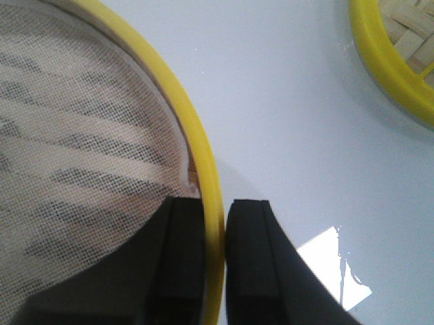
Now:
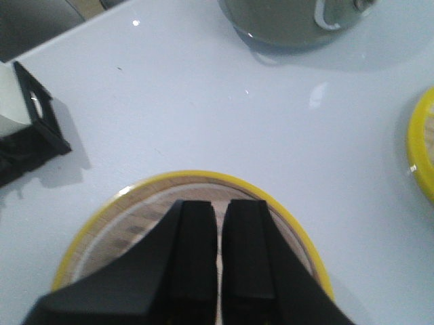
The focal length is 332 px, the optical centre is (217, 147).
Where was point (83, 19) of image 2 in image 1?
out of view
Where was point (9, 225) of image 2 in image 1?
out of view
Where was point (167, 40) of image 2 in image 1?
out of view
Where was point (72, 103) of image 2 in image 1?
out of view
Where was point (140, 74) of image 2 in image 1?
out of view
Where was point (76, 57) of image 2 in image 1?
out of view
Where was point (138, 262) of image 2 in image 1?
on the gripper
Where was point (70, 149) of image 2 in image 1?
out of view
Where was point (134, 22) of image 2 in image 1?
out of view
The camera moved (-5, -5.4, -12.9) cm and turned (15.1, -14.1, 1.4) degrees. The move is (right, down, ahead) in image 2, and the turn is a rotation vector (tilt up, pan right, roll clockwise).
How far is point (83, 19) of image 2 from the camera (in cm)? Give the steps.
In image 1: out of view, so can't triangulate
Estimated depth ≈ 58.9 cm
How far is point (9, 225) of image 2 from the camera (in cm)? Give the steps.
In image 1: out of view, so can't triangulate
Estimated depth ≈ 42.2 cm
